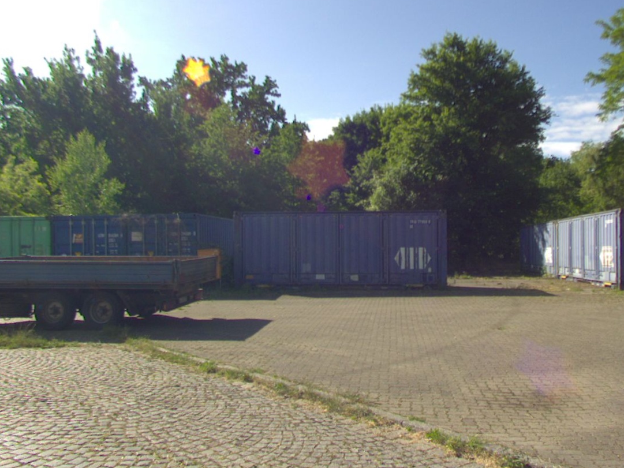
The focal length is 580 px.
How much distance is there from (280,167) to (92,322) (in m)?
34.9

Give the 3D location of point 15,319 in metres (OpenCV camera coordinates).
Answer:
(-5.96, 1.68, 12.15)

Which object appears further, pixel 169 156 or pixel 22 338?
pixel 169 156

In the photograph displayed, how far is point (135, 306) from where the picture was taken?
12.0 metres

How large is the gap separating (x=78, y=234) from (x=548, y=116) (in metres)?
28.6

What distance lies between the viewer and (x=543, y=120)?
32.4 meters

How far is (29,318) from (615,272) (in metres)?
16.9

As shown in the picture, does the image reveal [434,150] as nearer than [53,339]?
No

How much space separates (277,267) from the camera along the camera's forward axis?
63.5ft

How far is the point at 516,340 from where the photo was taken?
935 cm

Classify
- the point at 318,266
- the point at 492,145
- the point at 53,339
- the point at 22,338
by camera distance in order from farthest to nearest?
1. the point at 492,145
2. the point at 318,266
3. the point at 53,339
4. the point at 22,338

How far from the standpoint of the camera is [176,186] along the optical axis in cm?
4336

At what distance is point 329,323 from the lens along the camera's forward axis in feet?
39.6

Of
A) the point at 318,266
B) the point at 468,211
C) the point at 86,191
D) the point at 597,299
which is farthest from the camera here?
the point at 468,211

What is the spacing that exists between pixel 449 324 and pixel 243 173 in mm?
31934

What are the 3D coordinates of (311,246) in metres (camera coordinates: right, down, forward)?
(0.01, 0.40, 19.25)

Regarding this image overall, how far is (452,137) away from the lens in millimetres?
31714

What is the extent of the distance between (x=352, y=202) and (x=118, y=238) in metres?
22.4

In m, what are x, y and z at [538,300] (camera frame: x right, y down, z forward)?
(6.29, 1.79, 15.47)

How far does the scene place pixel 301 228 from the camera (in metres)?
19.3

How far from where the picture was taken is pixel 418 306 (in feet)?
48.4

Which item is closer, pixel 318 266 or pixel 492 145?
pixel 318 266

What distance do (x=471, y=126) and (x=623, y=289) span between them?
17.1m
